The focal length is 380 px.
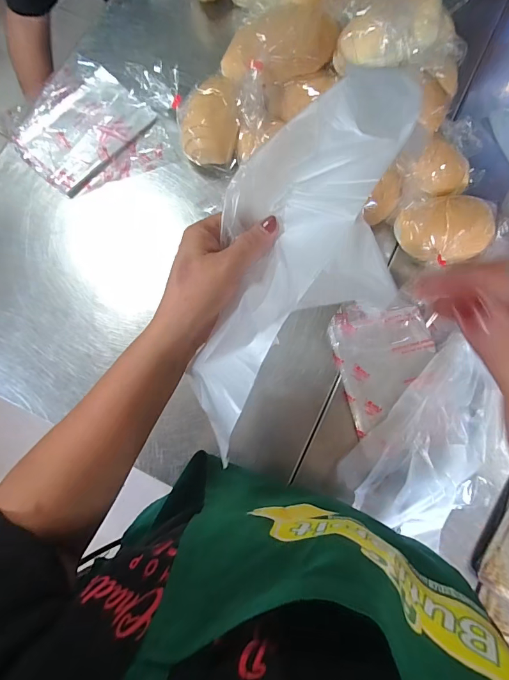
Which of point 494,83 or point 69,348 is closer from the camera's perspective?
point 69,348

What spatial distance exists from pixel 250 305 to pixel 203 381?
70 mm

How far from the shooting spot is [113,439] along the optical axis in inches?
11.32

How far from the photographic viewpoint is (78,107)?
591mm

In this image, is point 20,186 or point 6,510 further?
point 20,186

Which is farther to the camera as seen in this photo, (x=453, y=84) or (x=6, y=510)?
(x=453, y=84)

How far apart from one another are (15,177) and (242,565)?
627mm

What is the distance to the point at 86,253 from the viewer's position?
561mm

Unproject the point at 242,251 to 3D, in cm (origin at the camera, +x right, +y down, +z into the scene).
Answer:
(-0.9, -6.7, 28.6)

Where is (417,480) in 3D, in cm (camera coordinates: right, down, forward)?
(19.7, 17.0, 45.6)

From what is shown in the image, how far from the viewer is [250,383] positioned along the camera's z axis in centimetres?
26.5

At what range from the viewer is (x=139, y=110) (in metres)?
0.594

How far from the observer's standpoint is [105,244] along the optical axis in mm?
568

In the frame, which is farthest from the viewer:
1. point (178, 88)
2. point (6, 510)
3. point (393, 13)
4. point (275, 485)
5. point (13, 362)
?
point (178, 88)

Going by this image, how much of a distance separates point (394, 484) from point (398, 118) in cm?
38.9

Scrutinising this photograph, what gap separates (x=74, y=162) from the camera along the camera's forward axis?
0.567 m

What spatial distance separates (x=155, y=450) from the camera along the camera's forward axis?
1.603 ft

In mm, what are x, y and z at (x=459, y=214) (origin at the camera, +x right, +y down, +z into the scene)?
(267, -164, 491)

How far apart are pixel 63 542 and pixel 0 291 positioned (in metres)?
0.407

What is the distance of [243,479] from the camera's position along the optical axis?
359 mm

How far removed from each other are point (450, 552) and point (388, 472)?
0.124m

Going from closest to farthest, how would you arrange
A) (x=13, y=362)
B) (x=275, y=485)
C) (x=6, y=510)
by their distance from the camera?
(x=6, y=510) < (x=275, y=485) < (x=13, y=362)

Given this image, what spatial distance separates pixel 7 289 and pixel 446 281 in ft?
1.904
